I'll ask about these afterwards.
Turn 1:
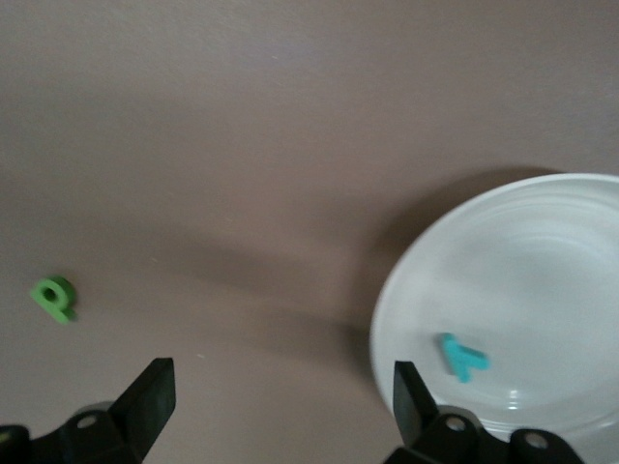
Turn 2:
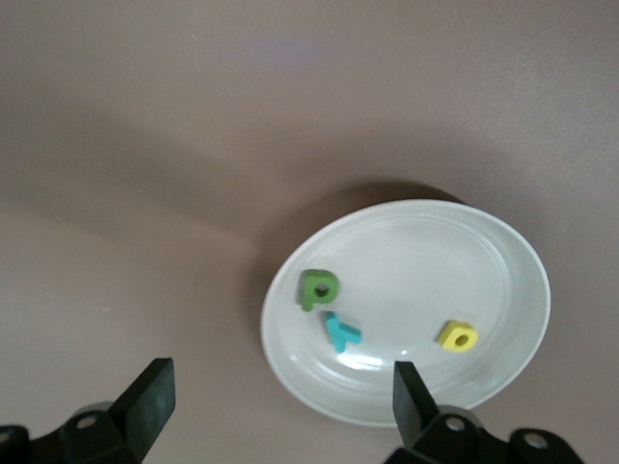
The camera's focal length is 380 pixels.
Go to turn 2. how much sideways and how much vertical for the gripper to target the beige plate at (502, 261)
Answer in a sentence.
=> The offset is 14.1 cm right and 3.0 cm up.
